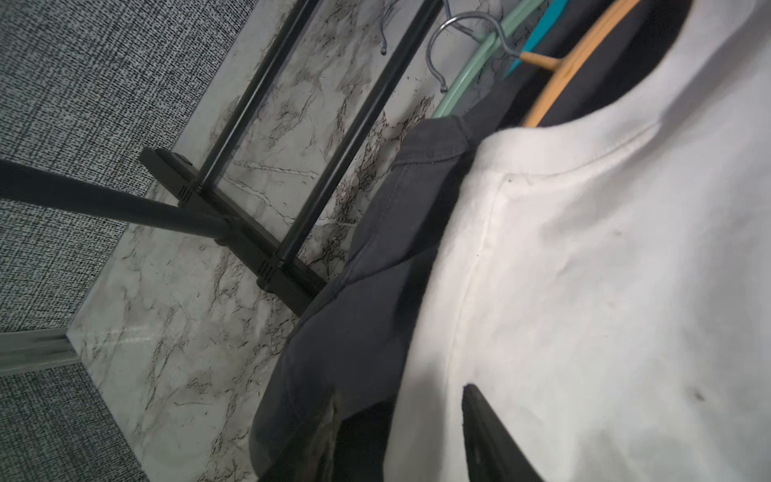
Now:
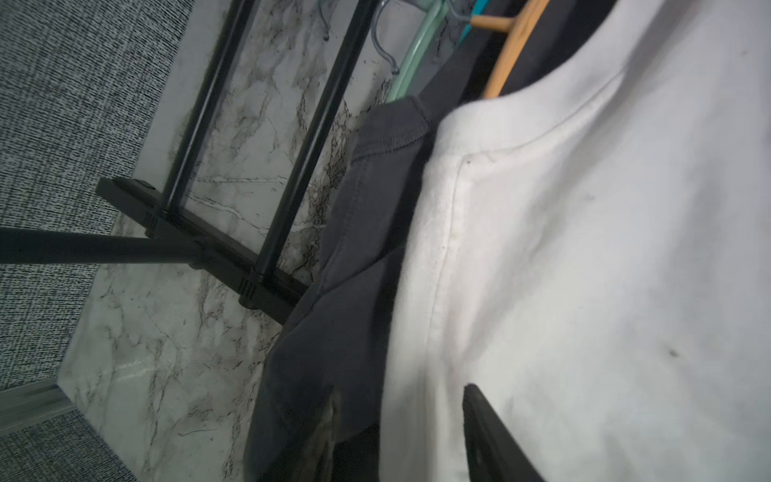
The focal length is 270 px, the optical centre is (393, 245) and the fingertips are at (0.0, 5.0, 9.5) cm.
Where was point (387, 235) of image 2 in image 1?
[415, 239]
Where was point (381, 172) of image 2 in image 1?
[418, 180]
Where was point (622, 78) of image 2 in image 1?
[659, 127]
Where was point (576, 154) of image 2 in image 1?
[607, 189]
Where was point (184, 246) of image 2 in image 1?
[212, 221]
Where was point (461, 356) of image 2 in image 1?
[481, 361]
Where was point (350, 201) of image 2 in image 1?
[386, 202]
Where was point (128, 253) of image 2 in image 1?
[154, 216]
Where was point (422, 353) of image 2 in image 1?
[445, 352]
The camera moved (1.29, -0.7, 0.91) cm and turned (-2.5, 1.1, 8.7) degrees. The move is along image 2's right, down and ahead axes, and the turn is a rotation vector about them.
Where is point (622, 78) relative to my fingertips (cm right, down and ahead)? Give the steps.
Same point in image 1: (659, 127)
Lens distortion: small, but non-square pixels can throw off triangulation
Estimated depth ≈ 10.9 cm
Right of the camera ≈ 9.3 cm
Down from the camera ≈ -6.4 cm
Offset = (right, down, depth) - fingertips = (9.3, -6.4, 10.9) - (0.0, 5.0, 9.5) = (9.3, -11.4, 1.4) cm
Would the fingertips close on that exact spot? no
